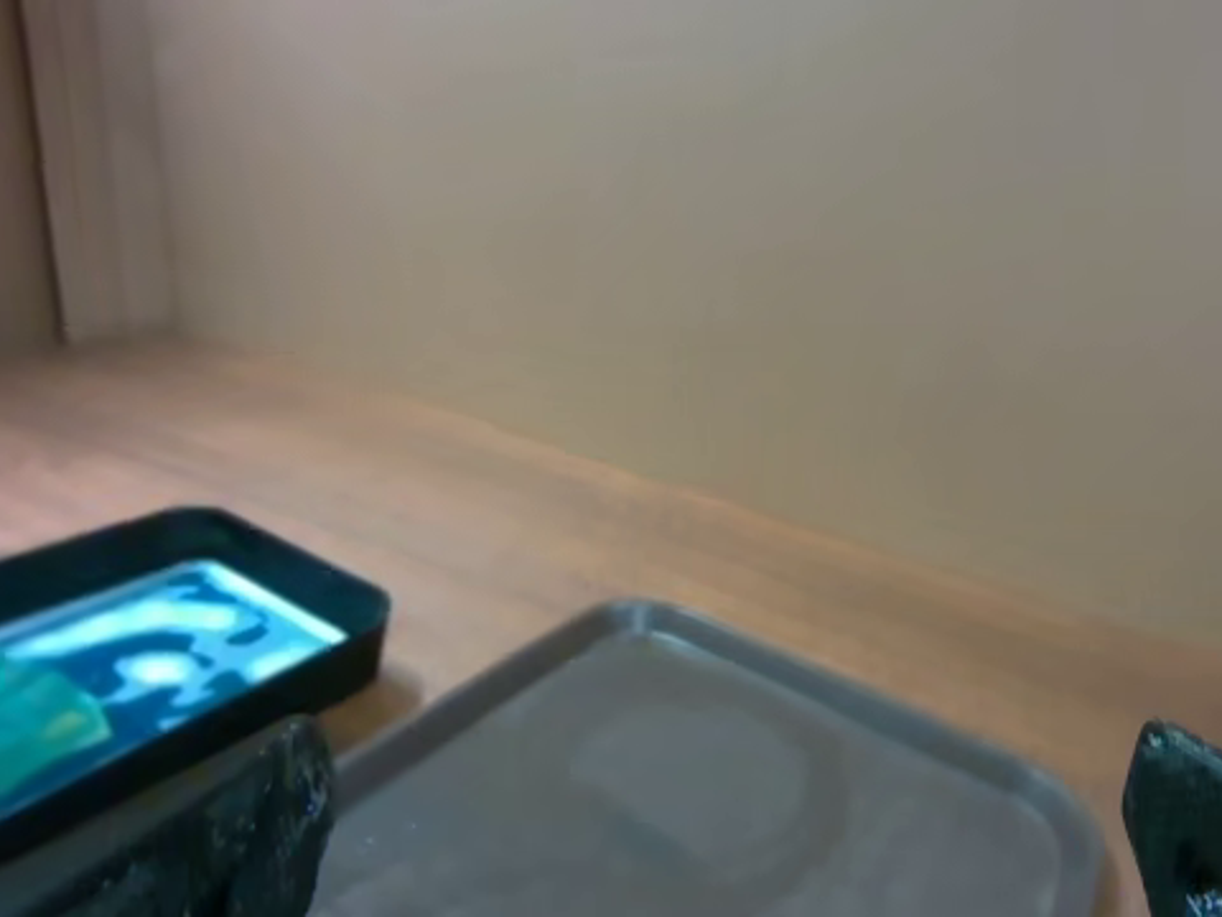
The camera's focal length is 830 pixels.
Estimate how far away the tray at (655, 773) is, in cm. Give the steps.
Real span ≈ 32.8 cm
Opposite edges: (347, 759), (1022, 759)
Apparent span = 1022 − 347 = 675 px
Distance = focal length × real span ÷ apparent span = 830 × 32.8 ÷ 675 = 40.3 cm
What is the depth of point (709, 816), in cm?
37.7
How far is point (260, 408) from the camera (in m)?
0.761
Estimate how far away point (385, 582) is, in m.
0.524
